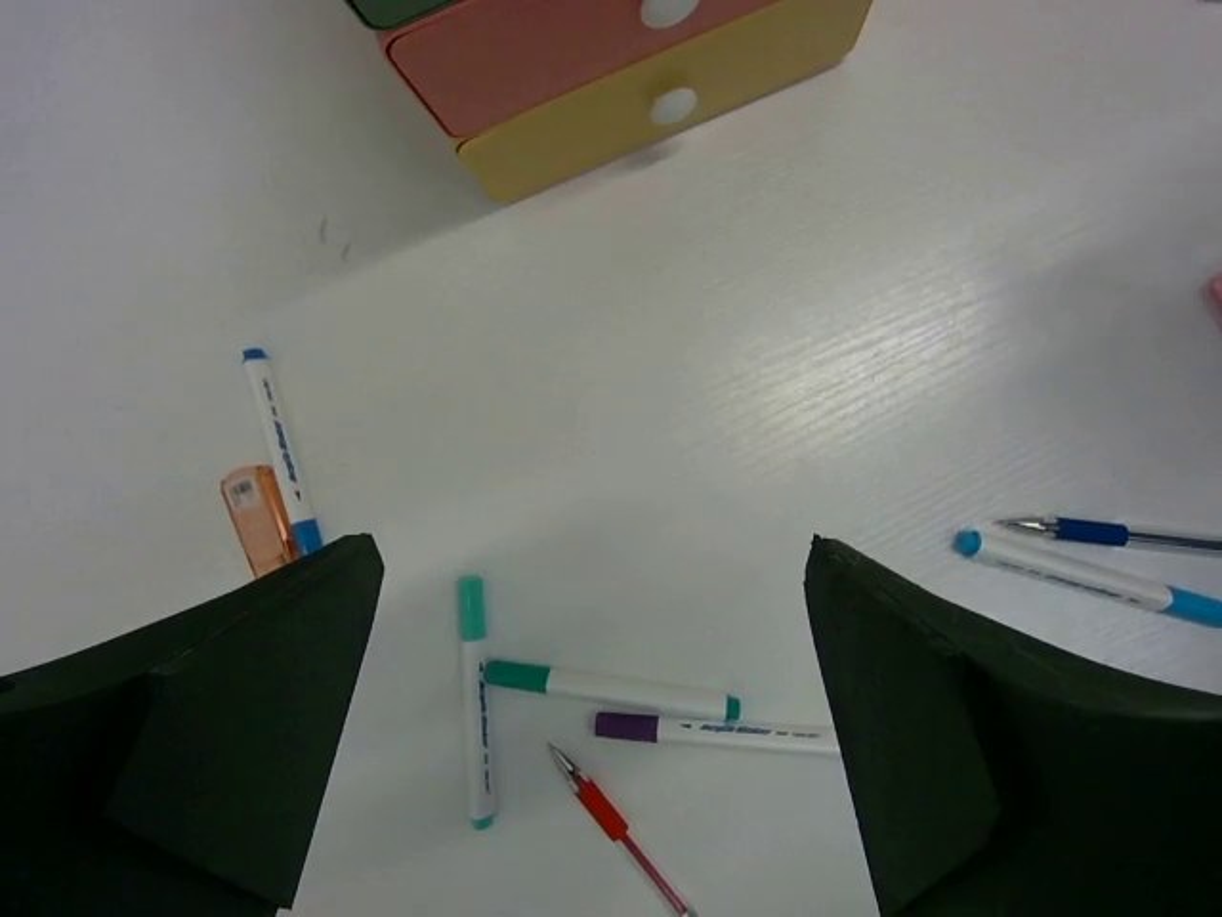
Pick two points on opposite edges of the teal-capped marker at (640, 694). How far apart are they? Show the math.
Physical size ≈ 12.5 cm
Edges: (485, 671), (740, 709)
Size in the image = √((740 − 485)² + (709 − 671)²) = 258 px
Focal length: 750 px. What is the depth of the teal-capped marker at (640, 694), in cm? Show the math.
Distance = focal length × physical size / size in the image = 750 × 12.5 / 258 = 36.3 cm
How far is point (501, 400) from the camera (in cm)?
37.3
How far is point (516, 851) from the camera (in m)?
0.366
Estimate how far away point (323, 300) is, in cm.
38.4
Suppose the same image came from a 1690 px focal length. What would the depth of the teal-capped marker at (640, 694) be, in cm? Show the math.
Distance = focal length × physical size / size in the image = 1690 × 12.5 / 258 = 81.9 cm
